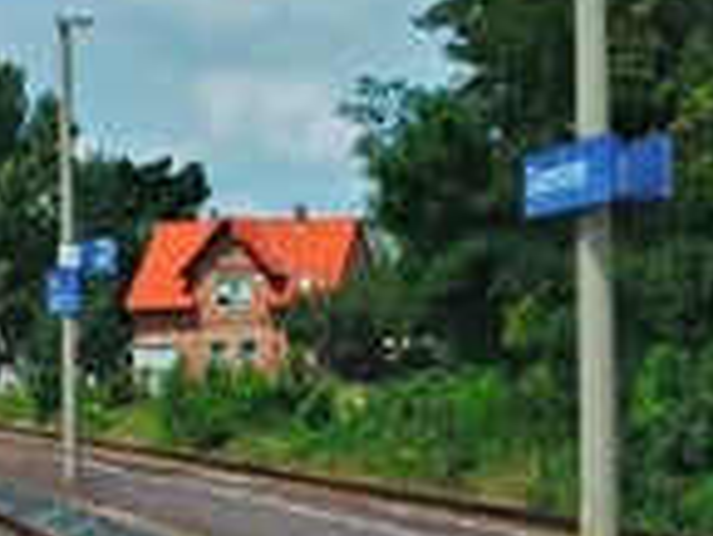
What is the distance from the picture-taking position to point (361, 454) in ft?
155

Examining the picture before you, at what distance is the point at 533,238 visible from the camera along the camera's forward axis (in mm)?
58730

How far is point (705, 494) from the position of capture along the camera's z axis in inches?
1229

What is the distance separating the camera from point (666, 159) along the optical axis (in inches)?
670

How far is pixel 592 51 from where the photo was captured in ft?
58.9

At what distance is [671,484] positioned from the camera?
111 ft

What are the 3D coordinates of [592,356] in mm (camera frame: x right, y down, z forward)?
(1567, 586, 18052)

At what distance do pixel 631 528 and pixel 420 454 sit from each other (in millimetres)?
15020

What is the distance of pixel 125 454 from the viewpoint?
2239 inches

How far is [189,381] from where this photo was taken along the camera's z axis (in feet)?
210

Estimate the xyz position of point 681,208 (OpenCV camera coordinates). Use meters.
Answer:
(5.67, -1.03, 47.45)

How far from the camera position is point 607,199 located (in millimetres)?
17707

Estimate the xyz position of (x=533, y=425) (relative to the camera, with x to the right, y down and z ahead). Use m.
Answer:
(2.81, 2.49, 43.21)
